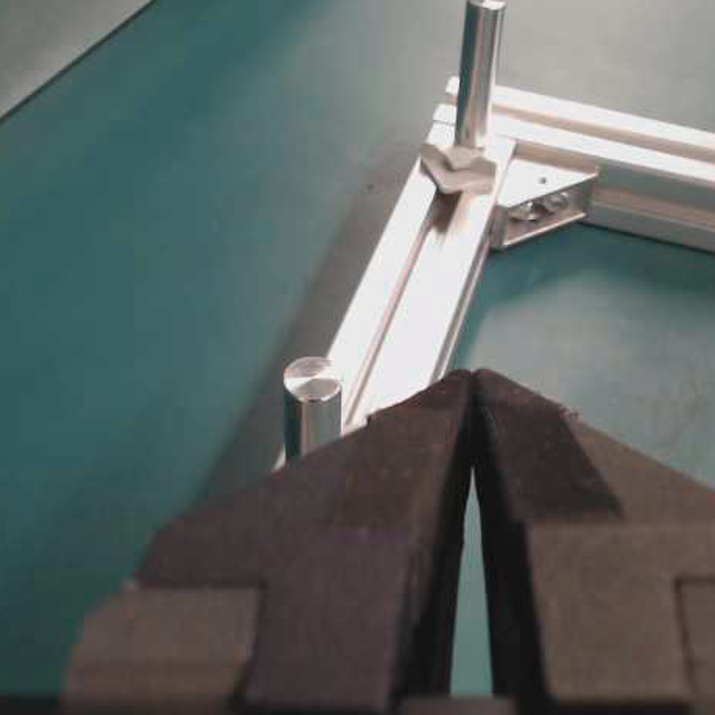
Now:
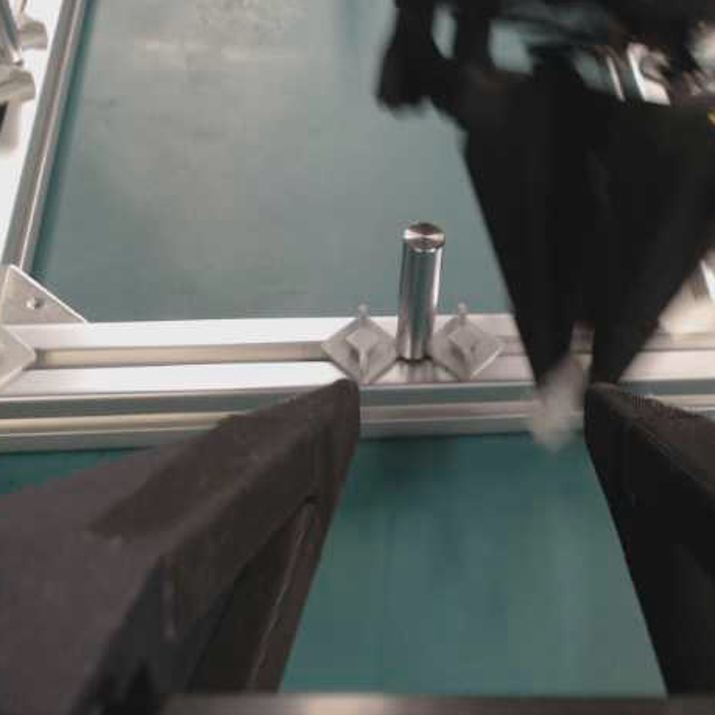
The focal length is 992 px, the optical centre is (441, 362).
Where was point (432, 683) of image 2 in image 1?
out of view
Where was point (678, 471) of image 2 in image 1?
on the gripper
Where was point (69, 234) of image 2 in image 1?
out of view
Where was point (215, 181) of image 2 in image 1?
out of view
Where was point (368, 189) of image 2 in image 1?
out of view
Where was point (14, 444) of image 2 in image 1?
out of view
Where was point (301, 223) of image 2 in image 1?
out of view
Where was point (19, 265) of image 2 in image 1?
out of view
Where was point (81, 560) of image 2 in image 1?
on the gripper
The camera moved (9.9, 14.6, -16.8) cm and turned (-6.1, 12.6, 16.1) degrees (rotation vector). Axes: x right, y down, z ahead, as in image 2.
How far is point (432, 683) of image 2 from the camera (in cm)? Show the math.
In image 1: out of view, so can't triangulate
Depth ≈ 28.2 cm
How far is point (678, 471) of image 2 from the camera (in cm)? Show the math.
In image 1: it moves with the camera, so can't triangulate
Depth ≈ 11.9 cm
